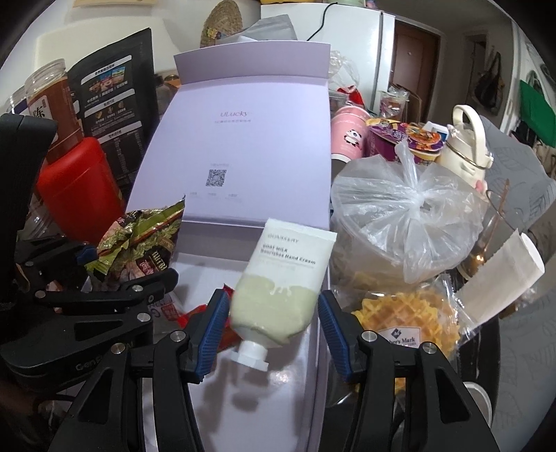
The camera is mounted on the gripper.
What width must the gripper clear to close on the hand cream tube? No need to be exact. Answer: About 4 centimeters across.
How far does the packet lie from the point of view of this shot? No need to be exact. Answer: Roughly 13 centimeters from the viewpoint.
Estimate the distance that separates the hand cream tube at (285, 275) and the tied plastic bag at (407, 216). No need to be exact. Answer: Straight line: 11 centimeters.
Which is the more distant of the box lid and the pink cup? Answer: The pink cup is the farther one.
